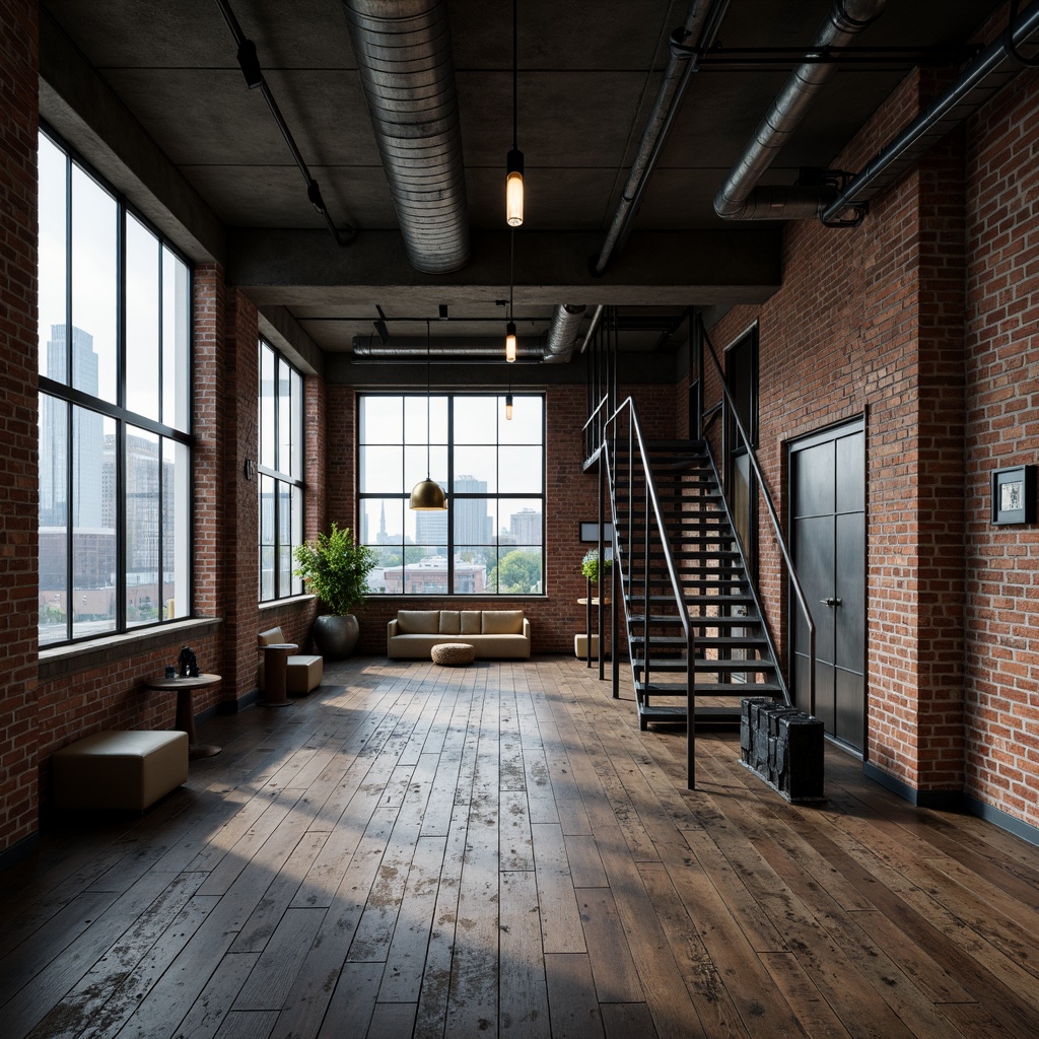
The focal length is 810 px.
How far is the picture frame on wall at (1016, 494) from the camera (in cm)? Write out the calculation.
Endpoints: (1013, 467), (1013, 524)
Physical size ≈ 28.1 cm
Size in pixels = 524 - 467 = 57 px
Distance = focal length * physical size / size in pixels = 810 * 28.1 / 57 = 399.3 cm
